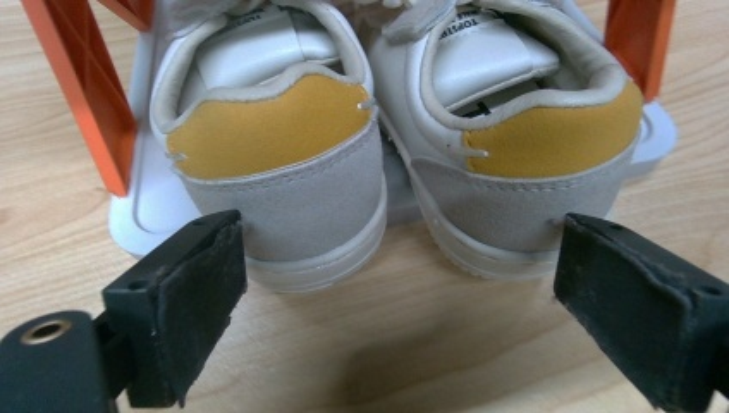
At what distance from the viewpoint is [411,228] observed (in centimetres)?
15.5

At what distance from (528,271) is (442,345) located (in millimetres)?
40

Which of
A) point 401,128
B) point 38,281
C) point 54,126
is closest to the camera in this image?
point 401,128

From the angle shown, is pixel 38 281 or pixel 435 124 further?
pixel 38 281

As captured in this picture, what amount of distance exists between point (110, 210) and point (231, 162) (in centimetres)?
9.7

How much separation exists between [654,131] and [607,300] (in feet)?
0.421

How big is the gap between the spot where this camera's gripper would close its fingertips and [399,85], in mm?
45

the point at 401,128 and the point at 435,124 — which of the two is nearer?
the point at 435,124

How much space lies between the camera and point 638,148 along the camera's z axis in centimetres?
15.9

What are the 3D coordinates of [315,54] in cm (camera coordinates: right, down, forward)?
(-1.5, -4.7, 11.4)

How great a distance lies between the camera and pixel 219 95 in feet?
0.272

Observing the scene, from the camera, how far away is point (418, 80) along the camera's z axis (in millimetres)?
107

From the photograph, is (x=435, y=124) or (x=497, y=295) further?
(x=497, y=295)

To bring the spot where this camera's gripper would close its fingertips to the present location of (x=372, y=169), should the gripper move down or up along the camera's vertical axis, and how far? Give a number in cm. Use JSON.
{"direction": "up", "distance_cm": 1.8}

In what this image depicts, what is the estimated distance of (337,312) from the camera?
13.8 centimetres

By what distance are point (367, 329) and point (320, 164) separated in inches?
2.73

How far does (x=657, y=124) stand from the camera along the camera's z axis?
0.164 metres

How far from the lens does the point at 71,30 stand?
13.6 cm

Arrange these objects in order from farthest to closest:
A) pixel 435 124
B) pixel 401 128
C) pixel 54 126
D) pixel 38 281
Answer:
pixel 54 126, pixel 38 281, pixel 401 128, pixel 435 124

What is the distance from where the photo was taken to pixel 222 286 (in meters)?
0.081

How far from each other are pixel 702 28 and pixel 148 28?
31.3cm

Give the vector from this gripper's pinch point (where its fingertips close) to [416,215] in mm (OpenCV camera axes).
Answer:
(12, -4, 41)

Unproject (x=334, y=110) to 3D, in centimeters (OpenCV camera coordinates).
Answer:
(-0.7, -2.3, 9.1)

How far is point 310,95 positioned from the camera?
8.6cm

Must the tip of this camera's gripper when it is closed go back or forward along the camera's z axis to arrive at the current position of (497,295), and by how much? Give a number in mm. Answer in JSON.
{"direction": "forward", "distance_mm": 26}

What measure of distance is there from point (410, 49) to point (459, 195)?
0.047 meters

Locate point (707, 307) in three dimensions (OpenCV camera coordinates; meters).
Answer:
(0.052, 0.015, 0.056)
